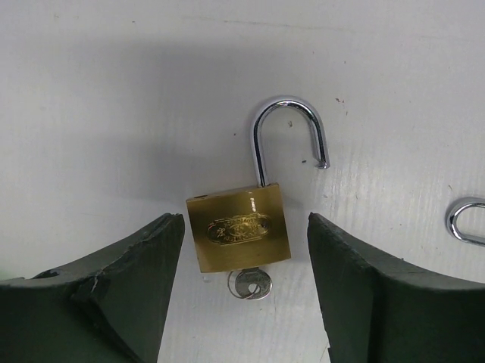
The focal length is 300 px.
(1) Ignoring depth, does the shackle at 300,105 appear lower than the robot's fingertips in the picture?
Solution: No
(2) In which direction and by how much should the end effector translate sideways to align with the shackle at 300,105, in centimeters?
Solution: Right 2.9 centimeters
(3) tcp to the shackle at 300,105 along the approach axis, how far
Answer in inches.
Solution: Roughly 1.9 inches
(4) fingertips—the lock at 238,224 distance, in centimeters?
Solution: Roughly 0.4 centimeters
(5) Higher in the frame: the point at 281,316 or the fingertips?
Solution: The fingertips
